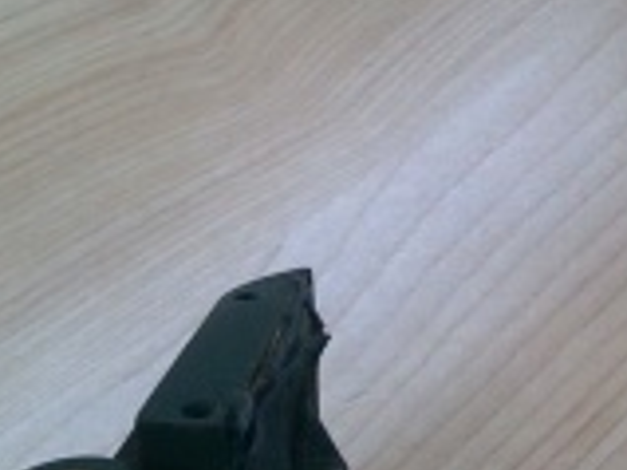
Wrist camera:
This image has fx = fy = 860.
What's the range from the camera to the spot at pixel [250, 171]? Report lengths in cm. 19.1 centimetres or so.
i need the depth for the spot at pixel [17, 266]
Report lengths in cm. About 18.1 centimetres from the camera.
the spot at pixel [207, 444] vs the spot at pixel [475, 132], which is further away It would be the spot at pixel [475, 132].
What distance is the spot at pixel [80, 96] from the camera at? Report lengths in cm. Depth: 19.6 centimetres.
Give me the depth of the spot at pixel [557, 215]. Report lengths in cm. Approximately 19.1 centimetres.
